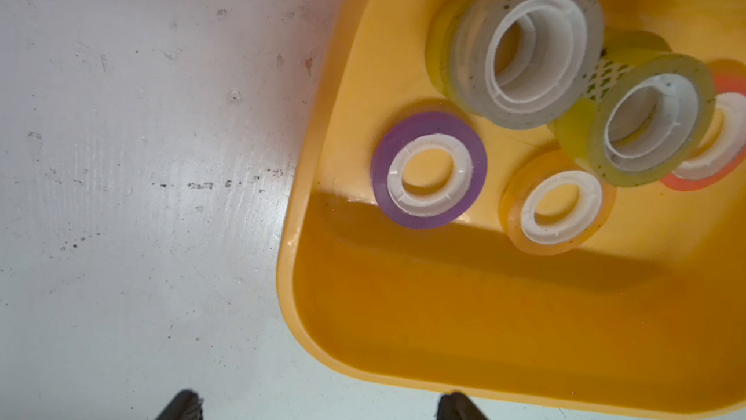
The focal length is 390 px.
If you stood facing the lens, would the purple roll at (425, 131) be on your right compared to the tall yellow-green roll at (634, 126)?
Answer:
yes
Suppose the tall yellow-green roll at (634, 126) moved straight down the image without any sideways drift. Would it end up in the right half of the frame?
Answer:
yes
